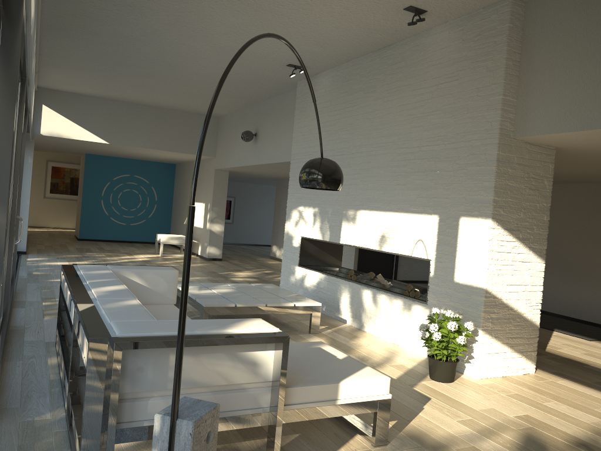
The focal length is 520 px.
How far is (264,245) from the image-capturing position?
16.6 meters

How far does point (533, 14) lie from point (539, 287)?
87.8 inches

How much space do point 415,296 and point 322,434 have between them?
111 inches

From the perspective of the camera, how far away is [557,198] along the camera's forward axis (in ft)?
25.2

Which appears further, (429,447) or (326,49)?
(326,49)

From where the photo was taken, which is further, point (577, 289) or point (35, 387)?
point (577, 289)

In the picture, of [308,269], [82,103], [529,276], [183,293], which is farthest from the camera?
[82,103]

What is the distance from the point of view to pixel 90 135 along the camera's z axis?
990 centimetres

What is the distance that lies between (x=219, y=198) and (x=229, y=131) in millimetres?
1531

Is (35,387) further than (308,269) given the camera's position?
No

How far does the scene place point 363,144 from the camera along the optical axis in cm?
583

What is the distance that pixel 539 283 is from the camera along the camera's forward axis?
4.44 m

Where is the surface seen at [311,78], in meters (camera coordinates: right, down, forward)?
(0.15, -1.89, 7.02)

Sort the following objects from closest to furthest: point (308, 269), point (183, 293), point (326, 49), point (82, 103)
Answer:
point (183, 293), point (326, 49), point (308, 269), point (82, 103)

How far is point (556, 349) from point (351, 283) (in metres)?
2.24

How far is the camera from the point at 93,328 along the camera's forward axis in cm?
223

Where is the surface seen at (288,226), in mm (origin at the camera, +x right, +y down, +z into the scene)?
(-170, 115, 7356)

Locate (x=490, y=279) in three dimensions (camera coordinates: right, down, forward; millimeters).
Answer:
(1521, 489, 4169)

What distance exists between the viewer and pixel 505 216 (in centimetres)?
421

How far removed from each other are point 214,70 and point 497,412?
560cm

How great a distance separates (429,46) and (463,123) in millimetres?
952

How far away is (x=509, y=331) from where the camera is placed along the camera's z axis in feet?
14.1

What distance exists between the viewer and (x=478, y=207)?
4.27m
